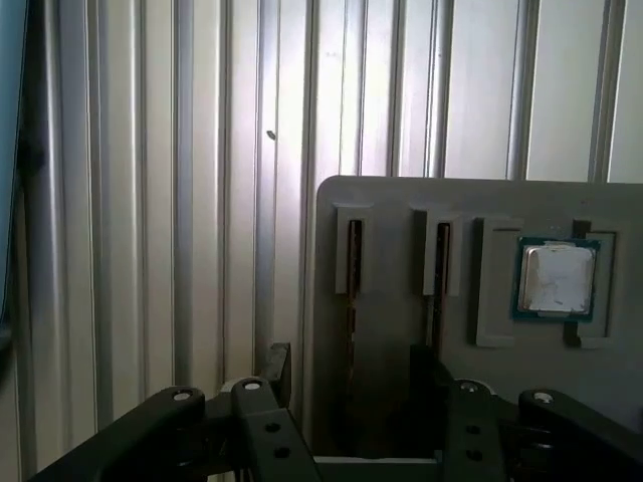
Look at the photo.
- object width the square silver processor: 3.2 cm
